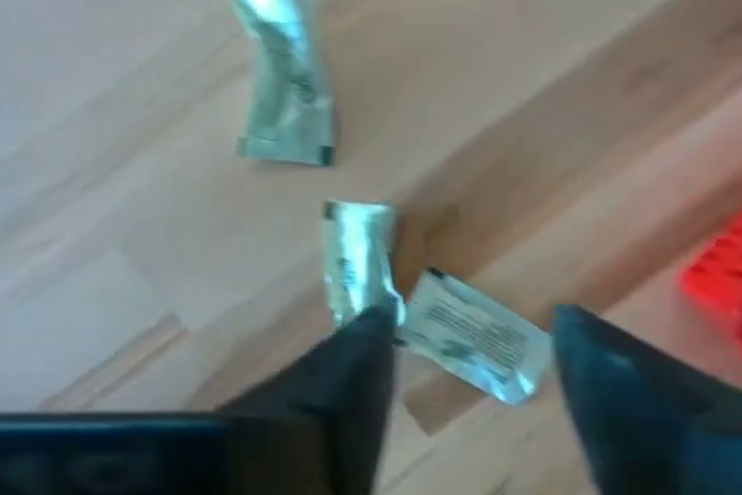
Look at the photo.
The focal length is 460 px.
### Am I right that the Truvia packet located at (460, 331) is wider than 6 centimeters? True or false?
false

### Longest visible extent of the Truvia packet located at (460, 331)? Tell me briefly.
Looks like 6.1 centimeters.

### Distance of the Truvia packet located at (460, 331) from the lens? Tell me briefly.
Maybe 17.8 centimeters.

